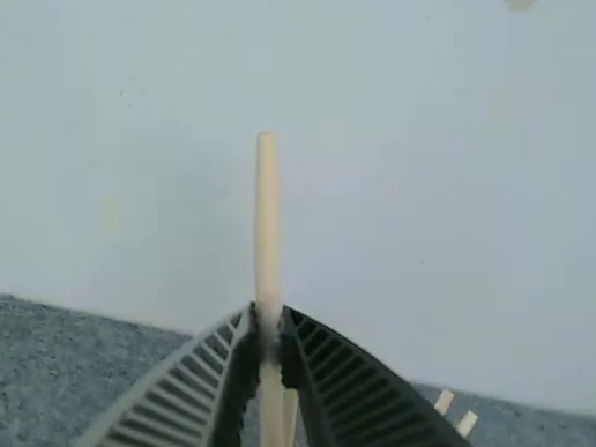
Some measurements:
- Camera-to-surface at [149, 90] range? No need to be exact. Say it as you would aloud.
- thirty-one centimetres
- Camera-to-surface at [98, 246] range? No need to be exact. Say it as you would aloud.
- thirty-seven centimetres
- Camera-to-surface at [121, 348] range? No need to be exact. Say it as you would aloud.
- forty-one centimetres
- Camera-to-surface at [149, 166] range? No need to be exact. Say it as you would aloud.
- thirty-four centimetres
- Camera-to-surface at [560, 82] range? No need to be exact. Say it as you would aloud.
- thirty-five centimetres
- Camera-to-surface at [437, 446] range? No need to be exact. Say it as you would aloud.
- eight centimetres
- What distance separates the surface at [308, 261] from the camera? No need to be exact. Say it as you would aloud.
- forty-two centimetres
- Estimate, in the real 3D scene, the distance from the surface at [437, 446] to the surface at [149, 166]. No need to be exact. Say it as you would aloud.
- twenty-nine centimetres
